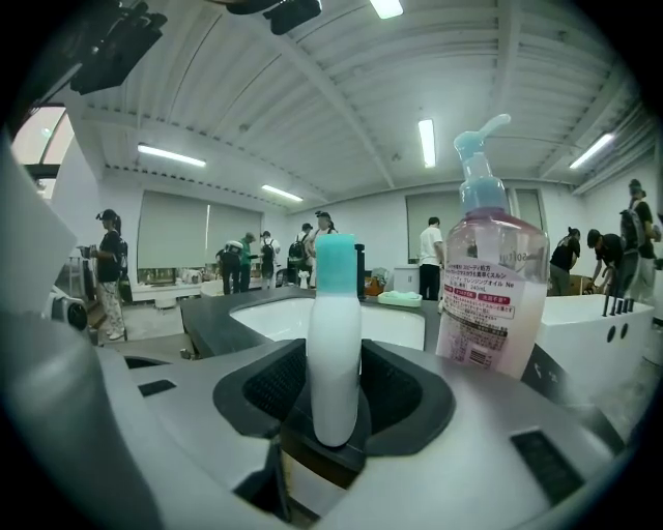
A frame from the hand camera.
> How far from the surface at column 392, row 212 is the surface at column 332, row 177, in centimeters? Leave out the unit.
170
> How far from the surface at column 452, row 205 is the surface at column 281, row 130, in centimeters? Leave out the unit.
374
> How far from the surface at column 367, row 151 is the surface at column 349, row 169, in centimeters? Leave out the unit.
65
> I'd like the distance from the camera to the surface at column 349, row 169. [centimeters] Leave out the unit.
297
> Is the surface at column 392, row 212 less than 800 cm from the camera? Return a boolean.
True
